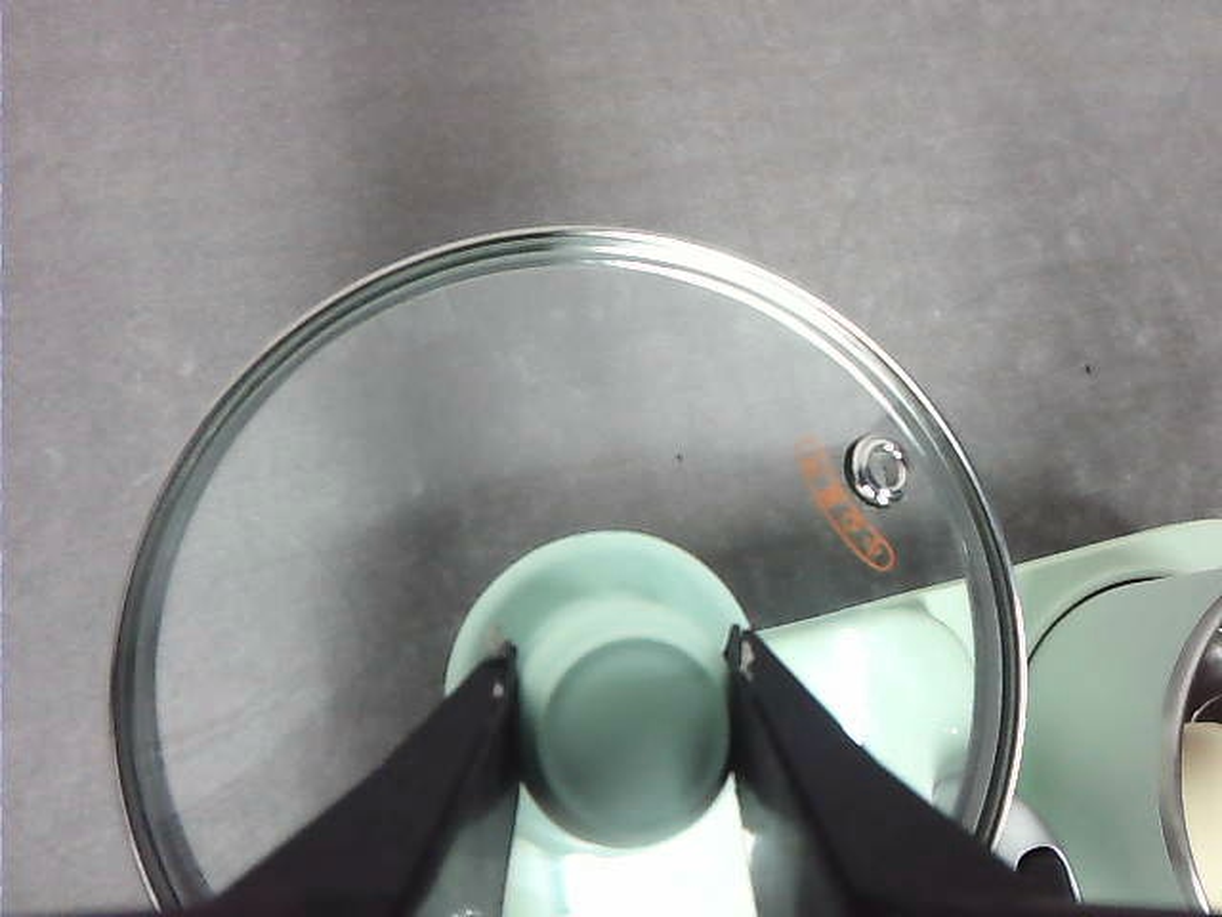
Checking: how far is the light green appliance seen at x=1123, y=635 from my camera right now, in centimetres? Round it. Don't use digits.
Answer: Thirty-one centimetres
